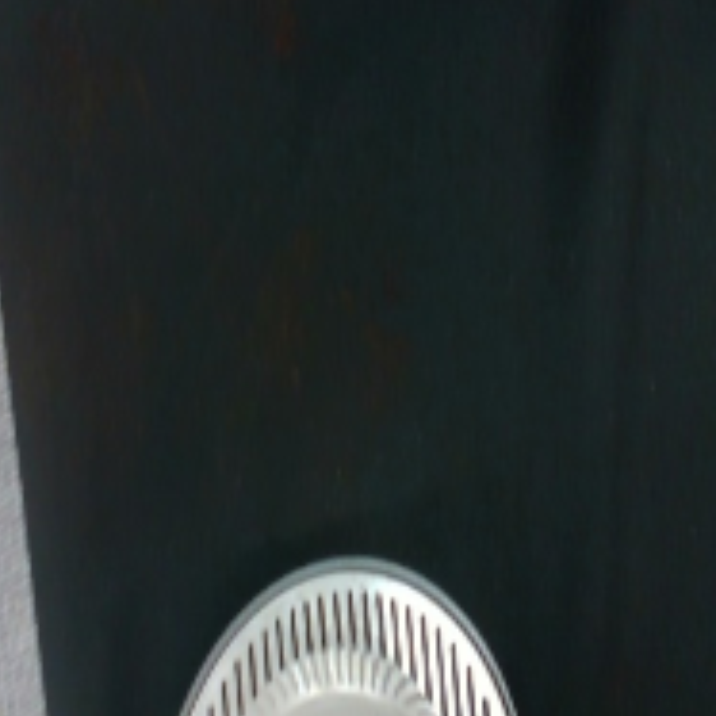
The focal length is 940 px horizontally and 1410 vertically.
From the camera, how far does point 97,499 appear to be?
1.244 ft

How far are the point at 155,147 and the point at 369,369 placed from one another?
0.352ft

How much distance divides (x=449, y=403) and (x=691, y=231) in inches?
4.78

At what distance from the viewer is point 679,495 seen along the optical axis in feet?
1.37

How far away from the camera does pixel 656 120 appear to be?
0.42 meters

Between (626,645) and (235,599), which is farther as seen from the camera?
(626,645)

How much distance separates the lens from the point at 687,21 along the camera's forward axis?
1.392ft

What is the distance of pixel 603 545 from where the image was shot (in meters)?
0.41

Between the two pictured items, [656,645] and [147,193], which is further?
[656,645]

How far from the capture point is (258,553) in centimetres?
38.8

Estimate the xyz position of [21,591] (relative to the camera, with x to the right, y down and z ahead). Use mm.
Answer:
(-133, 62, 373)

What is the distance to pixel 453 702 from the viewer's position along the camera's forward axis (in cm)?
37.4

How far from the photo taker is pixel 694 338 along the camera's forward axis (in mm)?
421

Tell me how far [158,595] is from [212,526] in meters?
0.03

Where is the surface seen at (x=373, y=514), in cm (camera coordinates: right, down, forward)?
(0.6, 4.4, 39.6)

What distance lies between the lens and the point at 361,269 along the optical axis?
39.9 centimetres

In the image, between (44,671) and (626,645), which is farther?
(626,645)

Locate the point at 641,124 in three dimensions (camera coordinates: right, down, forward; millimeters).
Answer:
(125, -69, 420)

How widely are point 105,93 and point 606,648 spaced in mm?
263

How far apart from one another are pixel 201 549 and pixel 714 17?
0.899 ft

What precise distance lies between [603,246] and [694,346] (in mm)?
51
